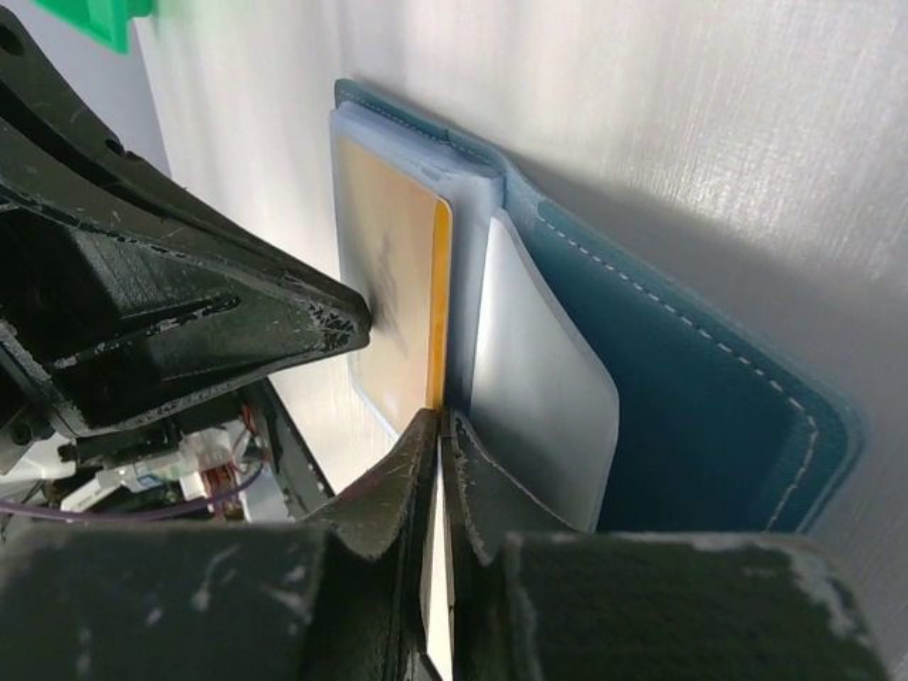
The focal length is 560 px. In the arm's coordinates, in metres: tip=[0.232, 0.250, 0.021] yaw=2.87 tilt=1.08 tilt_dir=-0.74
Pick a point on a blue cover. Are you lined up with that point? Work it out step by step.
Blue cover: at (732, 446)
Spot straight below the gripper: (476, 408)
Error right in the image ≈ 0.072 m
Error up in the image ≈ 0.033 m (measured parallel to the ground, though from here the point appears below the landing spot)
Image right, in the arm's axes = (cos(yaw), sin(yaw)) = (cos(2.87), sin(2.87)) = (-0.963, 0.268)
Image up, in the arm's axes = (-sin(yaw), cos(yaw)) = (-0.268, -0.963)
Move = error right * image right + error up * image up = 0.072 * (-0.963, 0.268) + 0.033 * (-0.268, -0.963) = (-0.078, -0.012) m
Target = tip + move = (0.232, 0.250) + (-0.078, -0.012) = (0.154, 0.238) m
Distance to move = sqrt((-0.078)^2 + (-0.012)^2) = 0.079 m
Lined up (within 0.02 m)? 0.079 >= 0.02, so no
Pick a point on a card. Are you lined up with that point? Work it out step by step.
Card: at (392, 220)
Spot straight below the gripper: (476, 408)
Error right in the image ≈ -0.012 m
Error up in the image ≈ 0.052 m
Image right, in the arm's axes = (cos(yaw), sin(yaw)) = (cos(2.87), sin(2.87)) = (-0.963, 0.268)
Image up, in the arm's axes = (-sin(yaw), cos(yaw)) = (-0.268, -0.963)
Move = error right * image right + error up * image up = -0.012 * (-0.963, 0.268) + 0.052 * (-0.268, -0.963) = (-0.002, -0.053) m
Target = tip + move = (0.232, 0.250) + (-0.002, -0.053) = (0.230, 0.197) m
Distance to move = sqrt((-0.002)^2 + (-0.053)^2) = 0.053 m
Lined up (within 0.02 m)? 0.053 >= 0.02, so no
